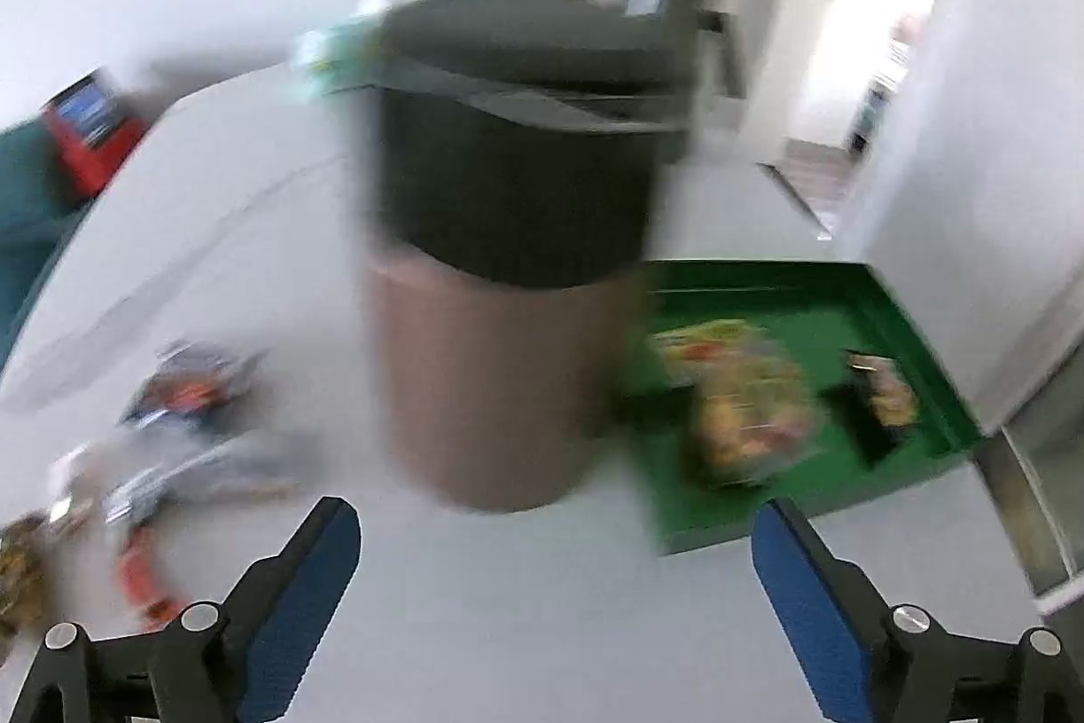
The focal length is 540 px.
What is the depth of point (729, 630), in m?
0.256
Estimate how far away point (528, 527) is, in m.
0.288
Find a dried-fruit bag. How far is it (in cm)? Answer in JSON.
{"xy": [742, 404], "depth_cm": 28.2}
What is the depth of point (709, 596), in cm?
26.9
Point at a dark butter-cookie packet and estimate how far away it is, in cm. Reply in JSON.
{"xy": [885, 399], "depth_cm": 35.4}
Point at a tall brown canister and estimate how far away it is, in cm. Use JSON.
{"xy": [495, 368], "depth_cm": 21.6}
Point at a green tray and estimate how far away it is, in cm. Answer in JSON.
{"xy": [885, 308], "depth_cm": 44.7}
